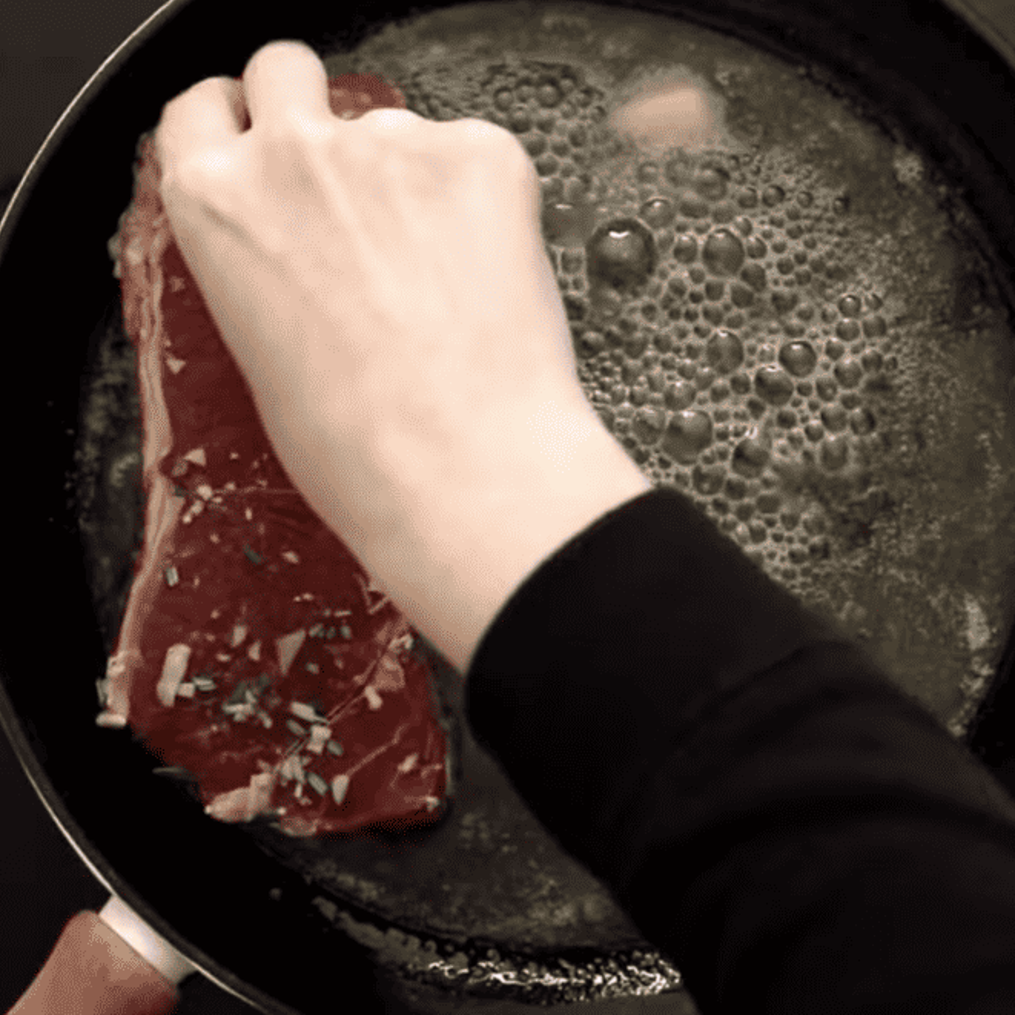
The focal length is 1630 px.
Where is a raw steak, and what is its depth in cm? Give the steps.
Position in the image: (252, 584)
Opposite edges: (142, 142), (314, 833)
Size in pixels = sqrt((314 - 142)**2 + (833 - 142)**2) = 712 px
Actual size ~ 17.0 cm
Depth = focal length * actual size / size in pixels = 1630 * 17.0 / 712 = 38.9 cm
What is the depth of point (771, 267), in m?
0.406
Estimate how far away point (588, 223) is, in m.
0.404
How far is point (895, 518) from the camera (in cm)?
41.3
